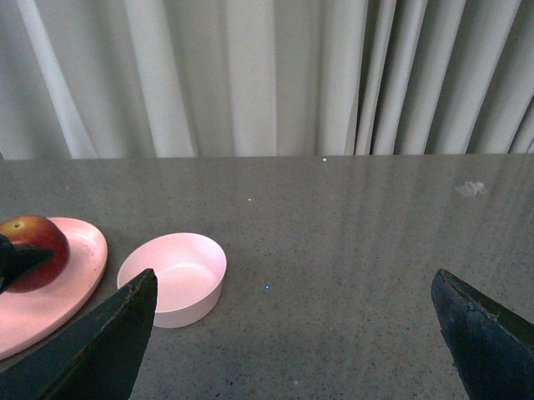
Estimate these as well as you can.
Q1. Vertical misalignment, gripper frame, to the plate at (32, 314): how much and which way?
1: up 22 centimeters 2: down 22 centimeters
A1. 2

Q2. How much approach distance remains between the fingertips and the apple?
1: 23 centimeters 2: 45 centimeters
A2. 1

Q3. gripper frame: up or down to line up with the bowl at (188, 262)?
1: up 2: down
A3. 2

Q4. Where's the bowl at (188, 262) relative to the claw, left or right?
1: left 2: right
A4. 1

